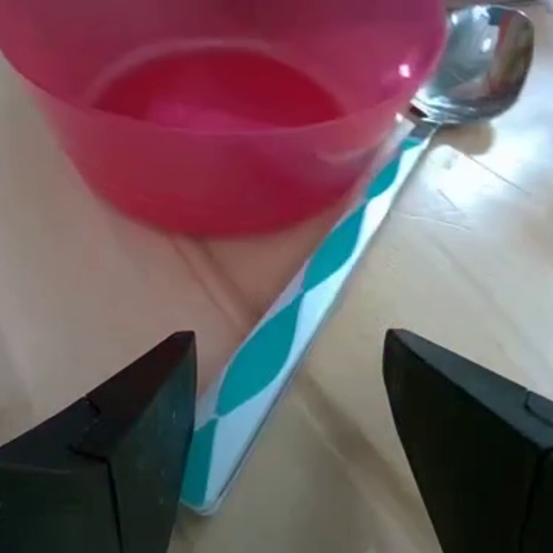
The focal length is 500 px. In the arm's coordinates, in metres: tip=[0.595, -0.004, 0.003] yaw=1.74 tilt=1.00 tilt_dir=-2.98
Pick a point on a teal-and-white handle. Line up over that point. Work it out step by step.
Teal-and-white handle: pixel (301, 300)
Where the gripper would land: (300, 375)
Gap right in the picture ≈ 0.001 m
Gap up in the picture ≈ 0.019 m
Picture right, in the arm's axes = (cos(yaw), sin(yaw)) = (cos(1.74), sin(1.74)) = (-0.168, 0.986)
Picture up, in the arm's axes = (-sin(yaw), cos(yaw)) = (-0.986, -0.168)
Move = gap right · picture right + gap up · picture up = 0.001 · (-0.168, 0.986) + 0.019 · (-0.986, -0.168) = (-0.019, -0.002) m
Goal = tip + move = (0.595, -0.004) + (-0.019, -0.002) = (0.576, -0.006) m
Length of the move = √((-0.019)² + (-0.002)²) = 0.019 m
Lined up to begin with (within 0.02 m)? 0.019 < 0.02, so yes
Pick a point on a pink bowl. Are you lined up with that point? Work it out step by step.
Pink bowl: pixel (217, 108)
Where the gripper would land: (300, 375)
Gap right in the picture ≈ -0.023 m
Gap up in the picture ≈ 0.096 m
Picture right, in the arm's axes = (cos(yaw), sin(yaw)) = (cos(1.74), sin(1.74)) = (-0.168, 0.986)
Picture up, in the arm's axes = (-sin(yaw), cos(yaw)) = (-0.986, -0.168)
Move = gap right · picture right + gap up · picture up = -0.023 · (-0.168, 0.986) + 0.096 · (-0.986, -0.168) = (-0.091, -0.039) m
Goal = tip + move = (0.595, -0.004) + (-0.091, -0.039) = (0.504, -0.043) m
Length of the move = √((-0.091)² + (-0.039)²) = 0.099 m
Lined up (within 0.02 m)? 0.099 ≥ 0.02, so no
